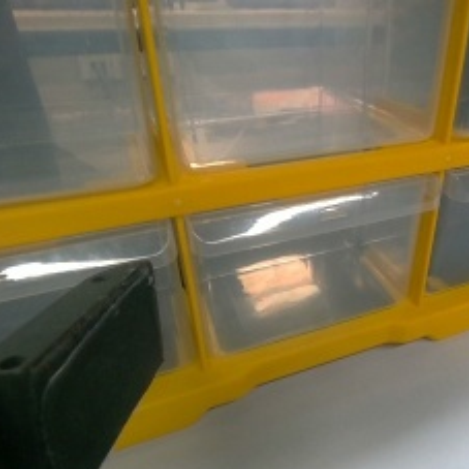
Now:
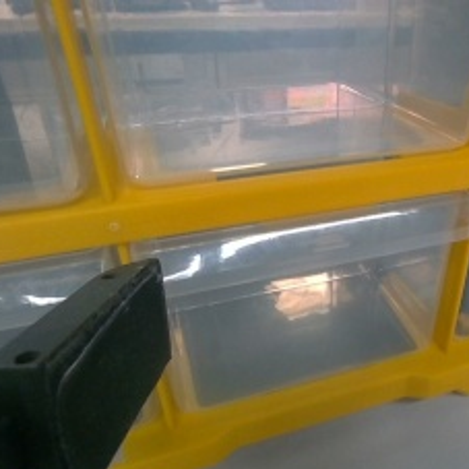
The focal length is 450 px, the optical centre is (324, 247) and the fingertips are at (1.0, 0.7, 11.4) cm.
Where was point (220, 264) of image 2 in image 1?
[251, 231]
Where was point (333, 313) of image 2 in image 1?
[329, 275]
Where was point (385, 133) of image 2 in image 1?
[366, 129]
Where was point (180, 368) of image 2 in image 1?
[209, 323]
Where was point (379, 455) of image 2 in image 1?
[368, 386]
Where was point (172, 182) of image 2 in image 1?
[215, 169]
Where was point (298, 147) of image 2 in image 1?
[301, 141]
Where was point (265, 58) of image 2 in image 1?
[262, 62]
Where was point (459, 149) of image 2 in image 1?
[425, 141]
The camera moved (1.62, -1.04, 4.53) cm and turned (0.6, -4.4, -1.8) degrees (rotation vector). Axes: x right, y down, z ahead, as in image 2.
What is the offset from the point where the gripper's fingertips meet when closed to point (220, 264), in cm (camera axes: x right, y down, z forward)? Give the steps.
Match in image 1: (251, 231)
Lens distortion: small
Without the rotation = (251, 231) rotated by (-0.6, 4.4, 1.8) degrees = (287, 234)
Disparity in x = 287 − 220 = 67 px
Pixels from centre = 287 − 324 = -37 px
Depth = (focal length × move right − pixels from centre × move ahead) ÷ disparity = (450 × 1.62 − (-37) × 4.53) ÷ 67 = (729 − (-167.61)) ÷ 67 = 896.61 ÷ 67 = 13.4 cm
Right of the camera = (x − centre x) × depth ÷ focal length = (220 − 324) × 13.4 ÷ 450 = -3.1 cm
Down from the camera = (y − centre y) × depth ÷ focal length = (264 − 247) × 13.4 ÷ 450 = 0.5 cm
Offset = (right, down, depth) − fingertips = (-3.1, 0.5, 13.4) − (1.0, 0.7, 11.4) = (-4.1, -0.2, 2.0) cm
Between the fingers? no
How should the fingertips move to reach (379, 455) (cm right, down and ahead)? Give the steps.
Match in image 1: (368, 386)
Lens distortion: small
Without the rotation = (368, 386) rotated by (-0.6, 4.4, 1.8) degrees = (399, 395)
Disparity in y = 395 − 455 = -60 px
Pixels from centre = 395 − 247 = 148 px
Depth = (focal length × move down − pixels from centre × move ahead) ÷ disparity = (450 × (-1.04) − 148 × 4.53) ÷ (-60) = (-468 − 670.44) ÷ (-60) = -1138.44 ÷ (-60) = 19.0 cm
Right of the camera = (x − centre x) × depth ÷ focal length = (379 − 324) × 19.0 ÷ 450 = 2.3 cm
Down from the camera = (y − centre y) × depth ÷ focal length = (455 − 247) × 19.0 ÷ 450 = 8.8 cm
Offset = (right, down, depth) − fingertips = (2.3, 8.8, 19.0) − (1.0, 0.7, 11.4) = (1.3, 8.1, 7.6) cm
Between the fingers? no
